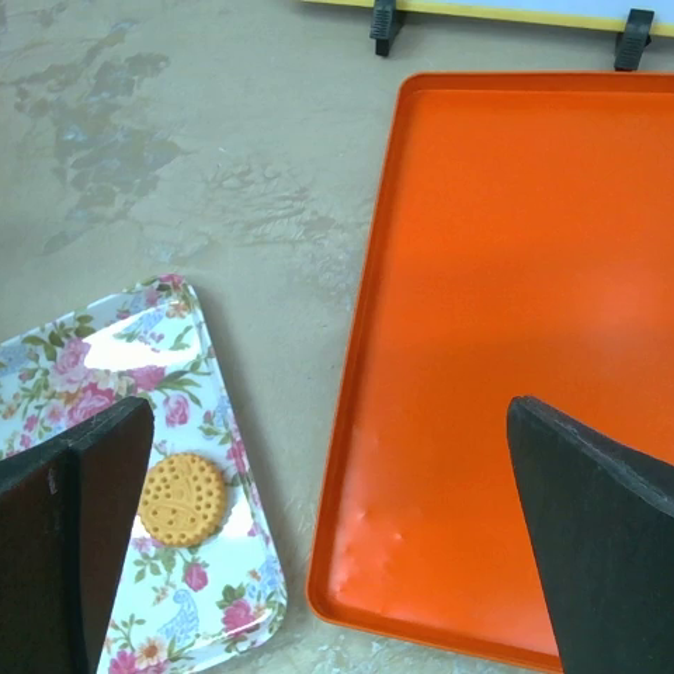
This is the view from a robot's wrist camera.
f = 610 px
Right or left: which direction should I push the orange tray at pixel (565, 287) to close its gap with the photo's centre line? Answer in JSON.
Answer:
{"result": "left"}
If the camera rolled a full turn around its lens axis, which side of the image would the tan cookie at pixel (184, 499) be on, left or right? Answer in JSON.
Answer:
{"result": "left"}
